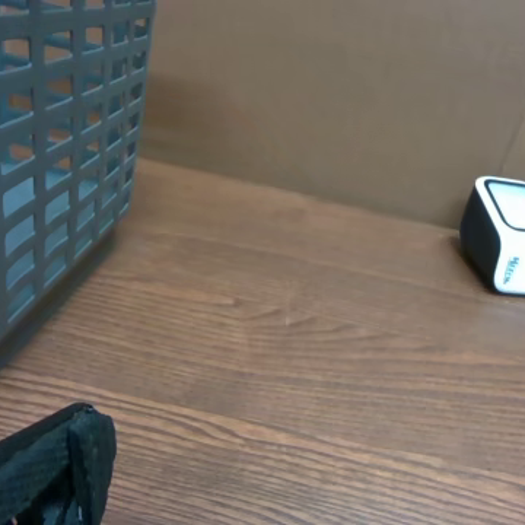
The grey slatted basket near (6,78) is positioned to the gripper's left.
In the pointing direction, the distance still to close between the jaws and the grey slatted basket is 14.8 cm.
Judging by the wrist camera, the tool tip reaches alignment with the grey slatted basket by moving up.
